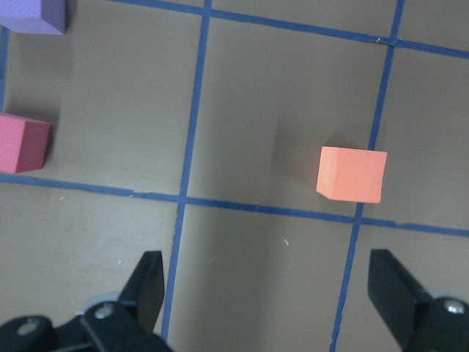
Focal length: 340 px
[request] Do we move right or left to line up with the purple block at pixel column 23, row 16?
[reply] left
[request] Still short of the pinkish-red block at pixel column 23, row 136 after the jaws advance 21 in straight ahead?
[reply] no
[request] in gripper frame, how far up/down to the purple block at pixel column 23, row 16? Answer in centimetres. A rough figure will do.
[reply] 16 cm up
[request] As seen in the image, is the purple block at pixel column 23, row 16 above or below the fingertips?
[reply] above
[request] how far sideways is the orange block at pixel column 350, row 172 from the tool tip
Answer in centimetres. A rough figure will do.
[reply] 11 cm to the right
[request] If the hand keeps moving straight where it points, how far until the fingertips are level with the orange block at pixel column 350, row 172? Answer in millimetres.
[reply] ~252 mm
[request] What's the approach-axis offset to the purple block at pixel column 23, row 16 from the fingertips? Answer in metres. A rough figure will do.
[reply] ~0.23 m
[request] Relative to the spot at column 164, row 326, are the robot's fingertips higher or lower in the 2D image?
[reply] higher
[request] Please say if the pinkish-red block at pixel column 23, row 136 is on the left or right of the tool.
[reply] left
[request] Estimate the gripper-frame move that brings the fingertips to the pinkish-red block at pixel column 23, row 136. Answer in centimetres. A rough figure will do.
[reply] 26 cm to the left, 4 cm up, 23 cm forward
